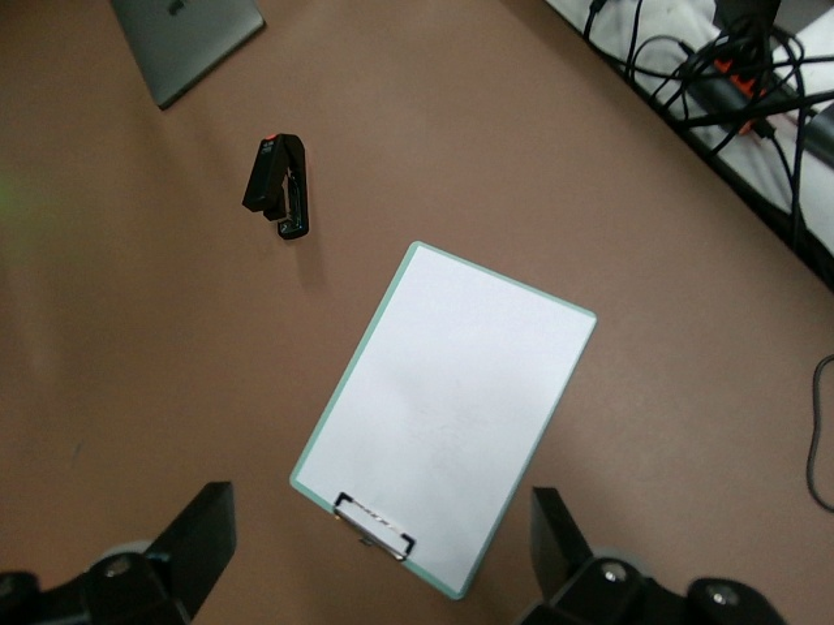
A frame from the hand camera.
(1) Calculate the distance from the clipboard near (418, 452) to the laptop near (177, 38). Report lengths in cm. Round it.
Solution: They're about 74 cm apart.
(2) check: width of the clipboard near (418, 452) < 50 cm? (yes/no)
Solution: Yes.
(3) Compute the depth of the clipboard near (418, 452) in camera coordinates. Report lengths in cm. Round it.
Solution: About 52 cm from the camera.
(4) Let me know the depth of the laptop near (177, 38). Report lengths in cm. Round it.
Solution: Depth: 79 cm.
